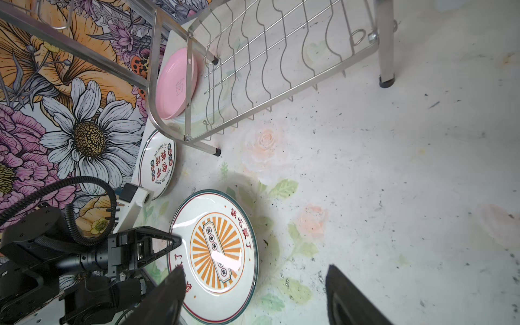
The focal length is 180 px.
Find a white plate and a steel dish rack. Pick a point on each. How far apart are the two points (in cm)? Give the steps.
White plate: pixel (212, 225), depth ≈ 33.0 cm
Steel dish rack: pixel (277, 45), depth ≈ 34.7 cm
Offset across the image ≈ 33.8 cm
Depth offset = 34.7 − 33.0 = 1.7 cm
Total distance = √(offset across the image² + depth offset²) = √(33.8² + 1.7²) = 33.8 cm
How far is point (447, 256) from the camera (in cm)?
17.9
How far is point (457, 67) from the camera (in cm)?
19.6
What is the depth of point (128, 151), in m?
0.68
